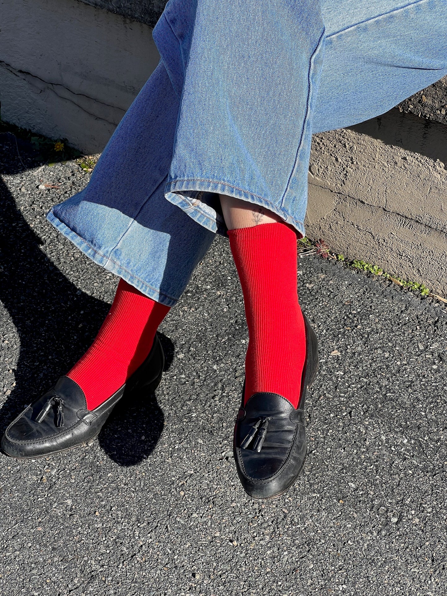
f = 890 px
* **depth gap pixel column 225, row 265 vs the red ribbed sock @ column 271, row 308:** 53 cm
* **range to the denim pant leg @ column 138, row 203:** 125 cm
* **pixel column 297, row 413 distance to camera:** 115 cm
